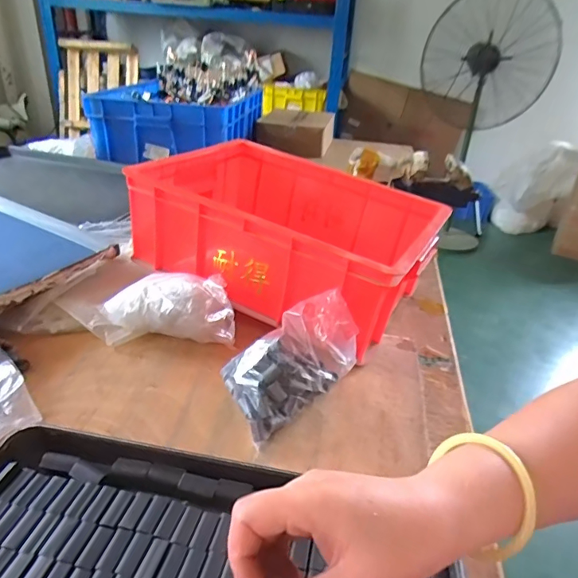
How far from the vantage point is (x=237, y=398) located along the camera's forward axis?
0.460 m

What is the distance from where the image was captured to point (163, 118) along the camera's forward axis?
119.4 cm

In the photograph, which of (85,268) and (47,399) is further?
(85,268)

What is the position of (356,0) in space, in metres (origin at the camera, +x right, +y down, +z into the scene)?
(0.368, -1.580, 2.495)

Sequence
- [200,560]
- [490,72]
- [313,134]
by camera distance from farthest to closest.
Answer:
[490,72] → [313,134] → [200,560]

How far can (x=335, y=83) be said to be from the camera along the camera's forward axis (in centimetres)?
271.1

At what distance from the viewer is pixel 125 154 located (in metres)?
1.259

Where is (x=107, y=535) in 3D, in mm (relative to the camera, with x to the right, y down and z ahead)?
(-137, 187, 346)

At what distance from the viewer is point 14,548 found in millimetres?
332

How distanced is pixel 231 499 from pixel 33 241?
0.511 meters

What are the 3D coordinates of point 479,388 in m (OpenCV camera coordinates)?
(0.730, 0.379, 1.744)

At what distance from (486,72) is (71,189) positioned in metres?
2.273

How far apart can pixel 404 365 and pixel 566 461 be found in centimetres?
30.4

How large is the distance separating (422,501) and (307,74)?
2655 millimetres

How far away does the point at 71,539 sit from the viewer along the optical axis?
34.0 centimetres

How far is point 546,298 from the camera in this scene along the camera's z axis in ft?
7.467

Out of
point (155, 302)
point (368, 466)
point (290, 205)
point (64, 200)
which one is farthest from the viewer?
point (64, 200)

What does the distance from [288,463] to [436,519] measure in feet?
0.692

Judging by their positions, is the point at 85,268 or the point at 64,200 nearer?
the point at 85,268

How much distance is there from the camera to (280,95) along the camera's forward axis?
2.660m

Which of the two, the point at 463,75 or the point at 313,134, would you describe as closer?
the point at 313,134

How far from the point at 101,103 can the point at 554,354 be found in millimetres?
1944

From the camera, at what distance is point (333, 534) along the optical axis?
0.739 ft
